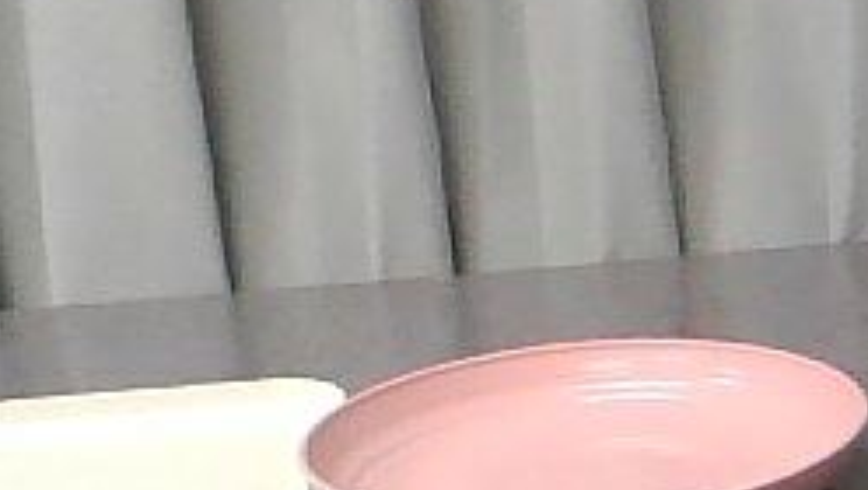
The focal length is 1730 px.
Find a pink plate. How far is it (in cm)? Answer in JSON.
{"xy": [617, 449], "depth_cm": 63.3}
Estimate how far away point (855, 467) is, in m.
0.614
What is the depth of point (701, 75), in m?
0.973
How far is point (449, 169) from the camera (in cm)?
97.9
